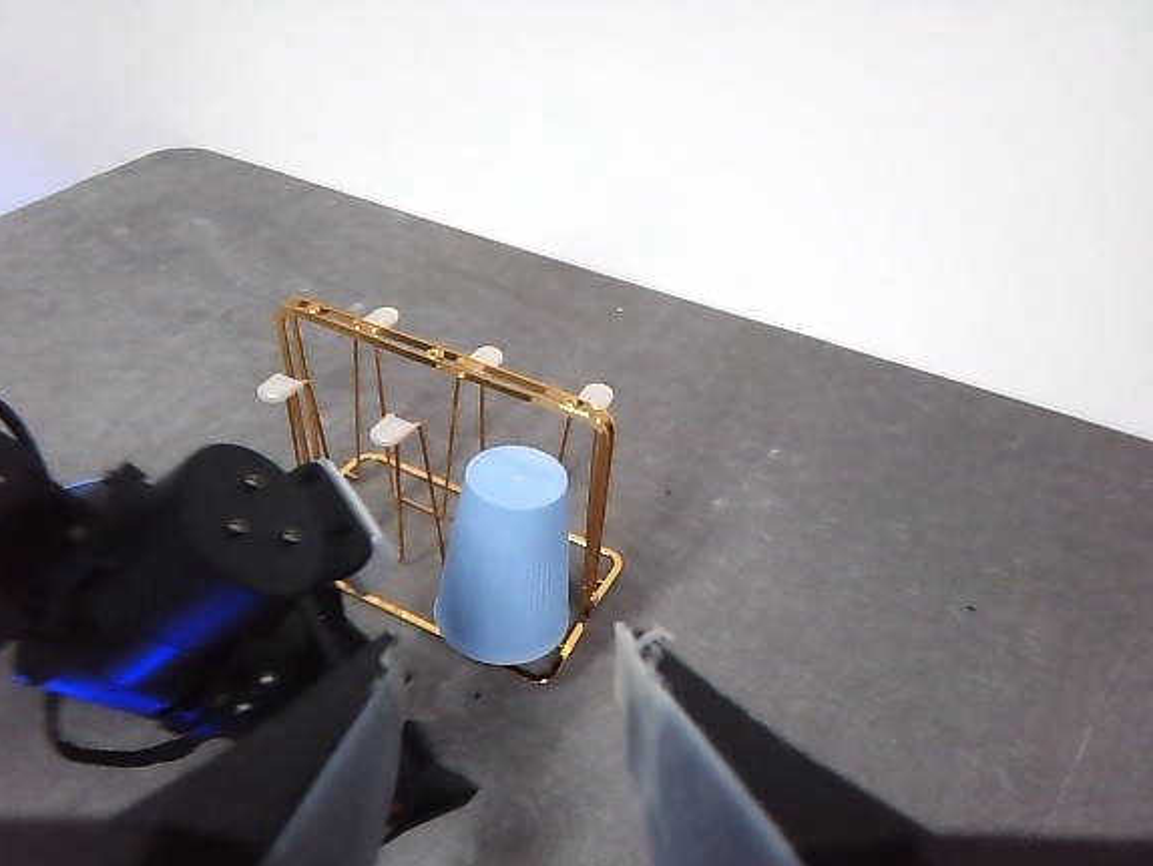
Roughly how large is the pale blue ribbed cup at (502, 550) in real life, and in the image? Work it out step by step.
True size ~ 12.5 cm
Endpoints: (502, 447), (502, 664)
Size in pixels = 664 - 447 = 217 px
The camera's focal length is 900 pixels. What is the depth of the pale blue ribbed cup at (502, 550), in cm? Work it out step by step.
Depth = focal length * true size / size in pixels = 900 * 12.5 / 217 = 51.8 cm
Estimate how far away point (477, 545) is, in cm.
48.2
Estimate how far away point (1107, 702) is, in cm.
57.2
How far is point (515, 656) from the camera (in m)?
0.517
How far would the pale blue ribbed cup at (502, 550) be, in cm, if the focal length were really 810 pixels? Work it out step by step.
Depth = focal length * true size / size in pixels = 810 * 12.5 / 217 = 46.7 cm
